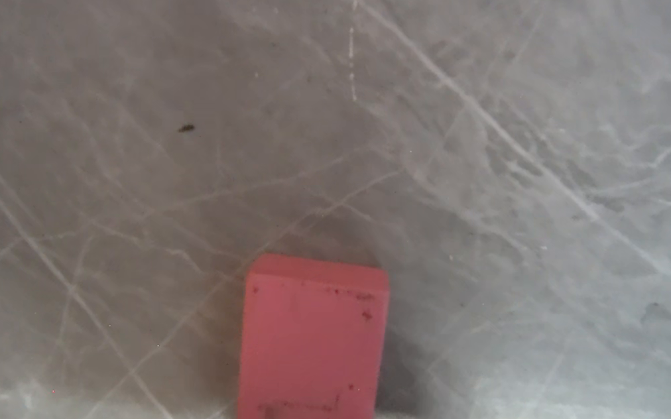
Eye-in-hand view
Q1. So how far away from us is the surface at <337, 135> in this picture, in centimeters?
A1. approximately 10 centimeters

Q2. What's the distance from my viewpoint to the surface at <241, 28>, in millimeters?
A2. approximately 95 millimeters

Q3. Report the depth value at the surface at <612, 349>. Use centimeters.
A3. approximately 10 centimeters

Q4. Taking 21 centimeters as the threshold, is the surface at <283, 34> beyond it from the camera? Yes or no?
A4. no

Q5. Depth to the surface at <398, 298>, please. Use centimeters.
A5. approximately 10 centimeters

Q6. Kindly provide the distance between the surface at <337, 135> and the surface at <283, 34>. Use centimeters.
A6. approximately 2 centimeters

